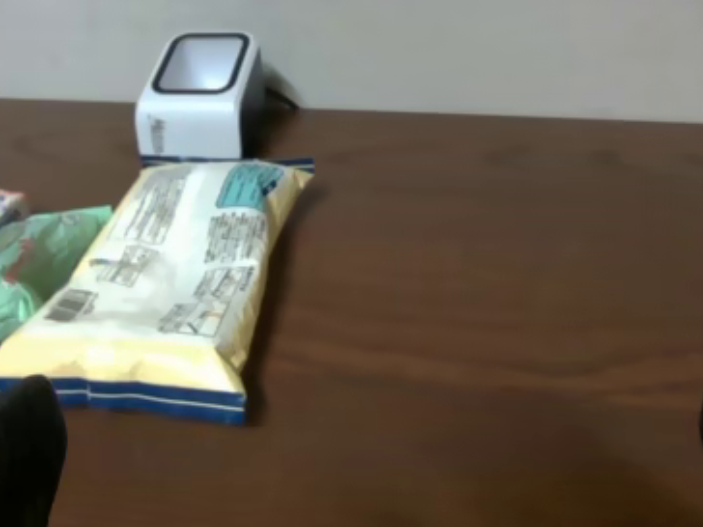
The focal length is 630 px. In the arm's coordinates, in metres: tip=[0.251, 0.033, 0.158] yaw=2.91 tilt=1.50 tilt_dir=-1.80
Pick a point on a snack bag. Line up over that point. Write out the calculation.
Snack bag: pixel (138, 338)
Going straight down, the gripper lands: below the picture
Offset right in the picture ≈ -0.119 m
Offset up in the picture ≈ 0.165 m
Picture right, in the arm's axes = (cos(yaw), sin(yaw)) = (cos(2.91), sin(2.91)) = (-0.973, 0.230)
Picture up, in the arm's axes = (-sin(yaw), cos(yaw)) = (-0.230, -0.973)
Move = offset right × picture right + offset up × picture up = -0.119 × (-0.973, 0.230) + 0.165 × (-0.230, -0.973) = (0.078, -0.188) m
New position = tip + move = (0.251, 0.033) + (0.078, -0.188) = (0.329, -0.155) m
Distance to move = √(0.078² + (-0.188)²) = 0.204 m
Lined up before moving (within 0.02 m)? 0.204 ≥ 0.02, so no
